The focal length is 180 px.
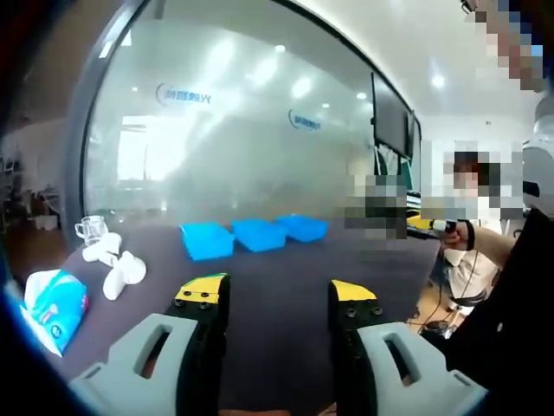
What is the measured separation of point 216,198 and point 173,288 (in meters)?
0.493

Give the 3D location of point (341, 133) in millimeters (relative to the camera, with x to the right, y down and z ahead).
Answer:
(403, -466, 1133)

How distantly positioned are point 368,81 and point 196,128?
1590 millimetres

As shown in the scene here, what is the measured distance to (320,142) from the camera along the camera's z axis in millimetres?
1028

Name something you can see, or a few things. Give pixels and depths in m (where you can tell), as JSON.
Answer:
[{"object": "dark table", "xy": [277, 277], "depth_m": 0.360}, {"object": "tissue pack", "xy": [54, 295]}, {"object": "frosted glass wall", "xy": [225, 156]}]

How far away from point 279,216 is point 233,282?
1.990 ft

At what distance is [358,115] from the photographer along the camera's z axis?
124.1 cm

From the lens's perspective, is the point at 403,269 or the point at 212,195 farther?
the point at 212,195

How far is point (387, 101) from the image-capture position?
767 mm

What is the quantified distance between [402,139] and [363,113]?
1.618 feet

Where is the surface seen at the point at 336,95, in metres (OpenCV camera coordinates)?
(0.375, -0.732, 1.072)

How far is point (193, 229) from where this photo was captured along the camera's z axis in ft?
1.684

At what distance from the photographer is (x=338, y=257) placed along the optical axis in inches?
18.46

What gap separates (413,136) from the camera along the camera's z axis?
3.346ft

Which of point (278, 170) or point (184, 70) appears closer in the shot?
point (184, 70)

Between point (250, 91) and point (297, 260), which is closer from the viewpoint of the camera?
point (297, 260)

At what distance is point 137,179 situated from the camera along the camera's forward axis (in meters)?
0.519

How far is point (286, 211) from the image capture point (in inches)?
37.16
